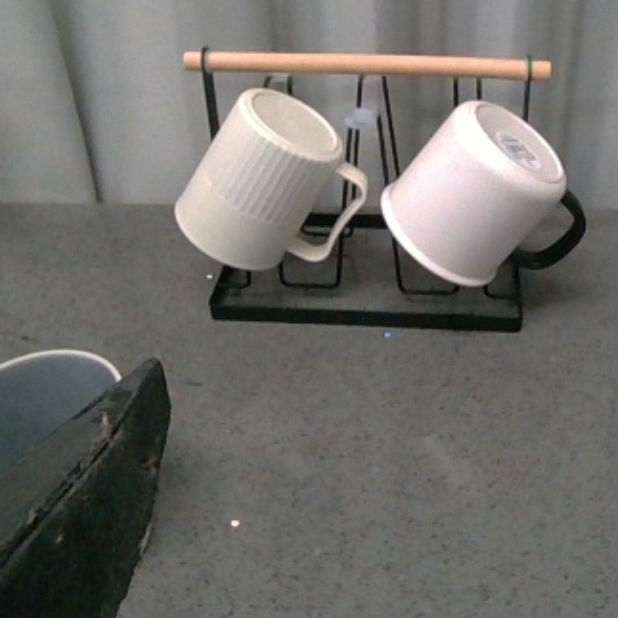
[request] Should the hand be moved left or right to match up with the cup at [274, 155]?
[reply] Left.
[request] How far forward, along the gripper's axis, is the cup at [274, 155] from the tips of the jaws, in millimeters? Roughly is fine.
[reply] 338 mm.
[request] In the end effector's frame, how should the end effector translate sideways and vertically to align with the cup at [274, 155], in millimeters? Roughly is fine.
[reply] Left by 88 mm / down by 134 mm.
